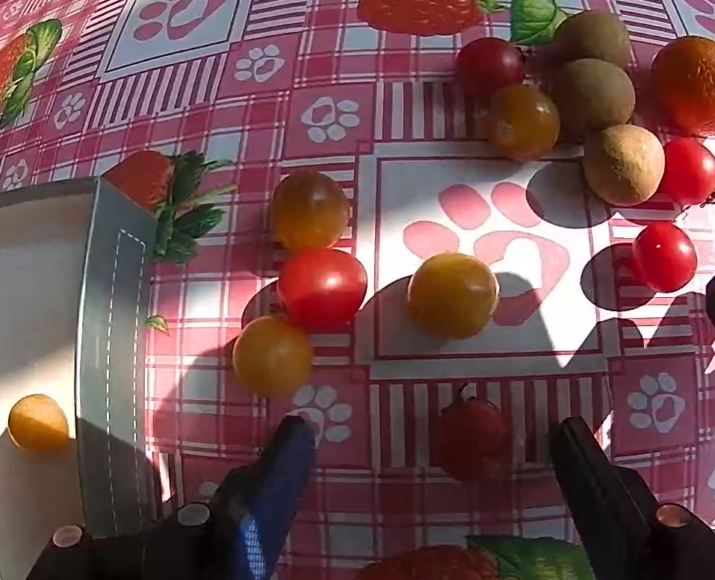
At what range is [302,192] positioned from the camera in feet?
0.406

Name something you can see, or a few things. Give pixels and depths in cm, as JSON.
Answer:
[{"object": "shaded red tomato", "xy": [472, 439], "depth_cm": 10.7}]

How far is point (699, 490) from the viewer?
0.340ft

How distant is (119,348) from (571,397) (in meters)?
0.133

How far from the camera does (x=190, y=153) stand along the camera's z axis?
15.6 cm

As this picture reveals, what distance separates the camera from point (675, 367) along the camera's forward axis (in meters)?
0.114

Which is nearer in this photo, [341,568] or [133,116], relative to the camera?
[341,568]

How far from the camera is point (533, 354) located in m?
0.123

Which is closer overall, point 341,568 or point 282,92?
point 341,568

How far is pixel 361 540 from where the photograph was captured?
0.391ft

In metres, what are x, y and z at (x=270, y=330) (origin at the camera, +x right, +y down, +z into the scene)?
(-0.023, 0.010, 0.119)

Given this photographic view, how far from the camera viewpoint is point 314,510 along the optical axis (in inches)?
4.84

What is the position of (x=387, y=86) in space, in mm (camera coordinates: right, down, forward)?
(8, -71, 149)

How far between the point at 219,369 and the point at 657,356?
0.133 m

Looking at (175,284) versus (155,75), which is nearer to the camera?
(175,284)

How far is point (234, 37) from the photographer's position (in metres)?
0.166

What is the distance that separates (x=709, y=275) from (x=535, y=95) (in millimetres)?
81

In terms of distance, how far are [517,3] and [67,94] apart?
20.7 cm
